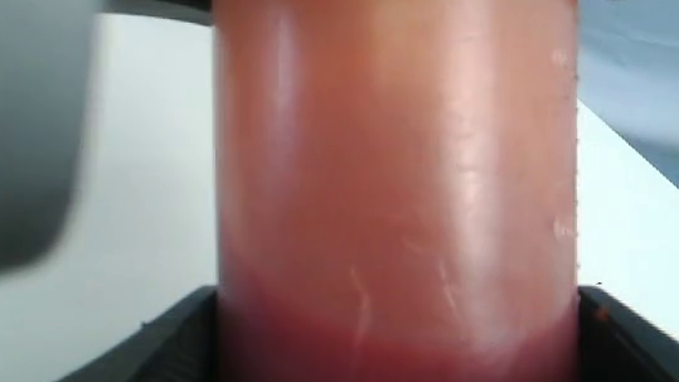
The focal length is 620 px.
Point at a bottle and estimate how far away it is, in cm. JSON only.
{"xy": [393, 222], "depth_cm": 8.7}
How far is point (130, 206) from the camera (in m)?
0.292
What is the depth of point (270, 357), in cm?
9.1
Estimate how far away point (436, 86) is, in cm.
8.7
